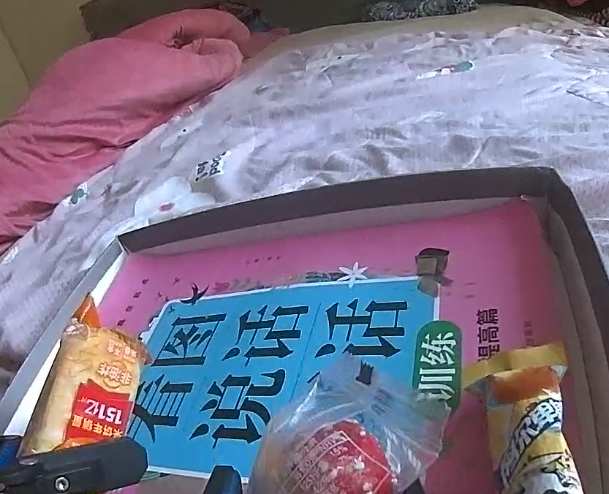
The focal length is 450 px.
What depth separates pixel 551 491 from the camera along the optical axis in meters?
0.084

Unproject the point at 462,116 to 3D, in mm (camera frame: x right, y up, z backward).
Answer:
(154, 139, -423)

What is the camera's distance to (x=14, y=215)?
623 millimetres

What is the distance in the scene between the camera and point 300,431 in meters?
0.099

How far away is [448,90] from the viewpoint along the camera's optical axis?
51.6 centimetres

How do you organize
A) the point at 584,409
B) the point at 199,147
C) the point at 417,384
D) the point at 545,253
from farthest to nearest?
1. the point at 199,147
2. the point at 545,253
3. the point at 417,384
4. the point at 584,409

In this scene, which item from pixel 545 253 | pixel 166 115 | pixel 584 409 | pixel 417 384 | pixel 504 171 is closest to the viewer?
pixel 584 409

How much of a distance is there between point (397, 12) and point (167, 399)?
1.686 meters

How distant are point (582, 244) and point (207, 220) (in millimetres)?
226

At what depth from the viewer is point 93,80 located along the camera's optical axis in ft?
2.266

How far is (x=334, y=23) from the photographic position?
178.0cm

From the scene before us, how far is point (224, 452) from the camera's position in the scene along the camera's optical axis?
16.7 centimetres

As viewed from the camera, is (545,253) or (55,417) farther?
(545,253)

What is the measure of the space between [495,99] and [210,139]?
339mm

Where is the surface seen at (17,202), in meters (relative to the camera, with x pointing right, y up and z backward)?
(-0.459, 0.100, -0.622)

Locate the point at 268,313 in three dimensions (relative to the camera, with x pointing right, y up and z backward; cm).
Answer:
(-1.9, -3.4, -23.1)

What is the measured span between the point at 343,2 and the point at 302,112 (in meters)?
1.485

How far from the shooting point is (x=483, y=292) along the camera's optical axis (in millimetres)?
194

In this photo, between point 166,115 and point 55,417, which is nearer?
point 55,417

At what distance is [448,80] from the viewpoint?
55.7 cm

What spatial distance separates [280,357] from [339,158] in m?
0.233

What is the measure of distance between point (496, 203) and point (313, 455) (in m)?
0.191
